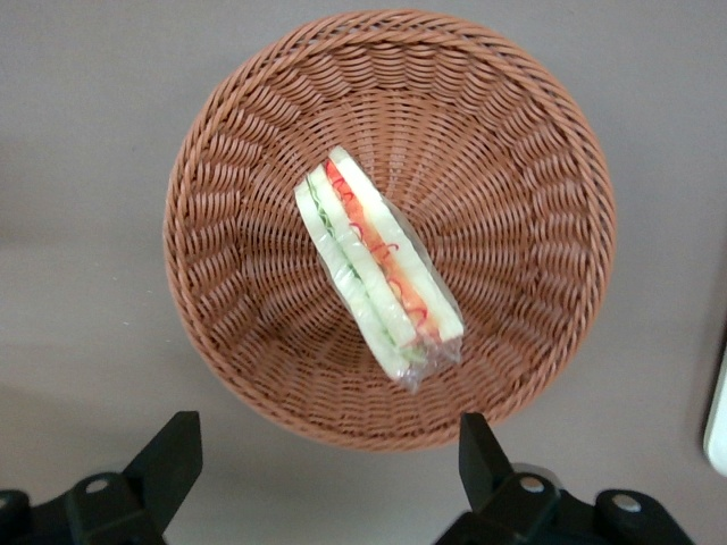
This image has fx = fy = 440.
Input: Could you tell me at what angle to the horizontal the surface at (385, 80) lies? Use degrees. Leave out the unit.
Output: 66
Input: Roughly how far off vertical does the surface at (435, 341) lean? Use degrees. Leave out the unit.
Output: 71
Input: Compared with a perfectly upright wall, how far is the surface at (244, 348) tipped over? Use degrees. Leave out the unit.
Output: 29
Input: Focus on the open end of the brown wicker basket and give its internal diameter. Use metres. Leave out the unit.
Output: 0.271
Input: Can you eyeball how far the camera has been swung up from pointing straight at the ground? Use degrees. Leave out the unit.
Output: 15
